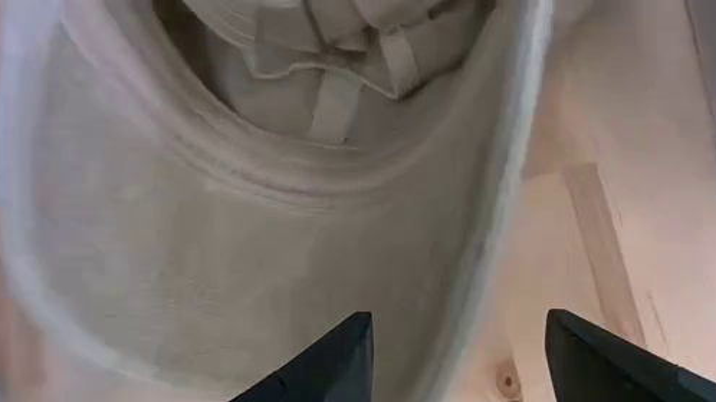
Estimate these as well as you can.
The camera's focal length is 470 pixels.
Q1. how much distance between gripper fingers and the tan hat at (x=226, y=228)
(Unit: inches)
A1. 4 inches in a straight line.

